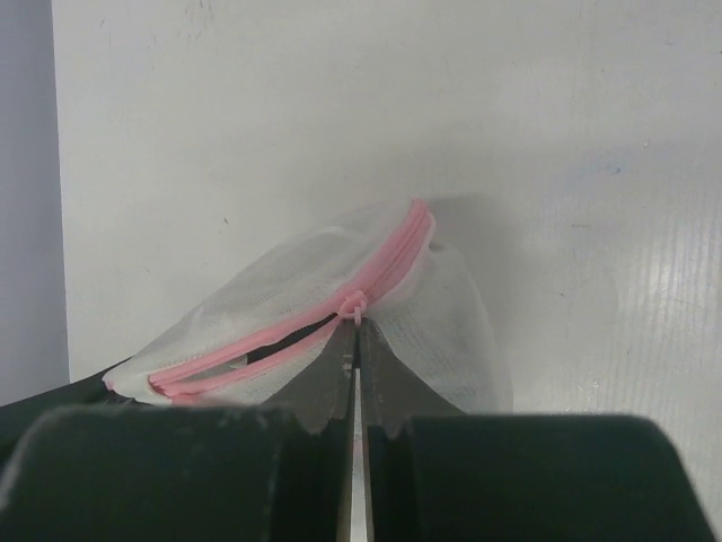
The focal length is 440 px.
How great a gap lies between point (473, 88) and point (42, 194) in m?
0.610

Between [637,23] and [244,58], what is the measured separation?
0.299 meters

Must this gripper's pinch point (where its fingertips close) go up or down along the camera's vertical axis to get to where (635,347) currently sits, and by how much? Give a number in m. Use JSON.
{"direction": "down", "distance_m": 0.024}

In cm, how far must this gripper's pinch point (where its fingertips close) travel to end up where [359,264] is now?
2.3

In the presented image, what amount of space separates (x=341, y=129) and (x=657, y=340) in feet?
0.844

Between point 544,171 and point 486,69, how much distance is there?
0.078 meters

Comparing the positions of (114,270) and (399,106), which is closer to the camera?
(399,106)

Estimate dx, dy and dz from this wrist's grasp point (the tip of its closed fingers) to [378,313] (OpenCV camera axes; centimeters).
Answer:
(0.7, -0.5, 0.2)

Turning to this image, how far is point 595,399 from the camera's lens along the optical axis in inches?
10.61

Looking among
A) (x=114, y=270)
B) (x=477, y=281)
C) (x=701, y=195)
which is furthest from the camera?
(x=114, y=270)

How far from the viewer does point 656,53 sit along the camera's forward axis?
0.242 metres

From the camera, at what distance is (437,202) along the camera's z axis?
0.309m

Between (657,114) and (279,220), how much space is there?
27.6cm

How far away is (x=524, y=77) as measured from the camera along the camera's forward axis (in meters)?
0.276

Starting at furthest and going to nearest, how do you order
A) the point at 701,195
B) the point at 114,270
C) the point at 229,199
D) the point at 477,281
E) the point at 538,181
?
the point at 114,270 → the point at 229,199 → the point at 477,281 → the point at 538,181 → the point at 701,195

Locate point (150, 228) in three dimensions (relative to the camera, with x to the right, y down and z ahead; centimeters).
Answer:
(-22.5, -5.1, 46.6)

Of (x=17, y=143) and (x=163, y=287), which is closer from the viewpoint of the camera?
(x=163, y=287)

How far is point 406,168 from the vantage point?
1.045ft

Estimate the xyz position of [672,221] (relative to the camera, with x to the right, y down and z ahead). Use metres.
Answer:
(0.174, -0.031, 0.244)

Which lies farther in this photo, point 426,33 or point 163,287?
point 163,287

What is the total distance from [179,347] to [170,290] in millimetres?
312

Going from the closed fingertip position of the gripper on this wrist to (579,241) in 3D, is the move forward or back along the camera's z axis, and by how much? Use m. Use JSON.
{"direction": "forward", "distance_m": 0.118}

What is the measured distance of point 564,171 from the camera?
0.880 ft

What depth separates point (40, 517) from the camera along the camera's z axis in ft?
0.095

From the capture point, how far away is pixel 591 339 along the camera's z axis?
0.880 ft

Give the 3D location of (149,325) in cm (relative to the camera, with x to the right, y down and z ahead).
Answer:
(-23.3, 5.3, 47.9)

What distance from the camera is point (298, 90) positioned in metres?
0.360
